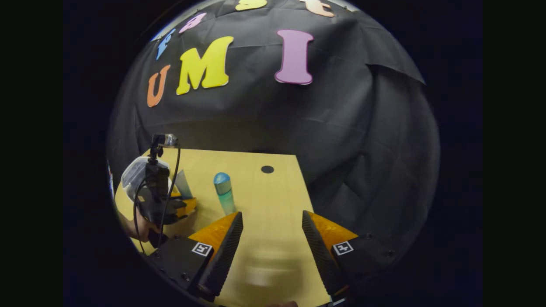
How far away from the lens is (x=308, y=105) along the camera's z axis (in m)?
0.658

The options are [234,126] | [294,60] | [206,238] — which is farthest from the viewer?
[234,126]

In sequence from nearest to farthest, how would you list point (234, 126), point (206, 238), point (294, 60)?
point (206, 238) → point (294, 60) → point (234, 126)

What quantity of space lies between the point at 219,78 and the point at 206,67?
0.395 feet

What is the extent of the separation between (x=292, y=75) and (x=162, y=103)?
0.738 m

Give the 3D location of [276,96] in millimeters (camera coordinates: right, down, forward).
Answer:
(20, -310, 639)

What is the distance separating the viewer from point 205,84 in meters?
0.602

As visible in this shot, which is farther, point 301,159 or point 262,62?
point 301,159

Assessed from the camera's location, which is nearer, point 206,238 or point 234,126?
point 206,238

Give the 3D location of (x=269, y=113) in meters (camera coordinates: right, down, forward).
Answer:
(-0.018, -0.223, 0.681)

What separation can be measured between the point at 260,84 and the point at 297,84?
0.561ft

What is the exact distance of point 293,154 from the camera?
78.7 cm

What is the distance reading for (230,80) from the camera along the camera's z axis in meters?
0.597

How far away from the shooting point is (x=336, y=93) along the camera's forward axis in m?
0.625

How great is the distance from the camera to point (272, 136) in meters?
0.738

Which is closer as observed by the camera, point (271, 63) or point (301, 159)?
point (271, 63)

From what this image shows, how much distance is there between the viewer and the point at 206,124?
70.5 cm

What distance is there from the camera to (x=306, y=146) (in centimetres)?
76.5

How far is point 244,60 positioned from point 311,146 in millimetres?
618

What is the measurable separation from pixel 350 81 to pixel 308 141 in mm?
450

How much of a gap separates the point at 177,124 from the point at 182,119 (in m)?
0.053

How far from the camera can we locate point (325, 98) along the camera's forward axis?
2.100 ft

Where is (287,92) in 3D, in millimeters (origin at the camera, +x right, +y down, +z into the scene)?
(69, -331, 630)
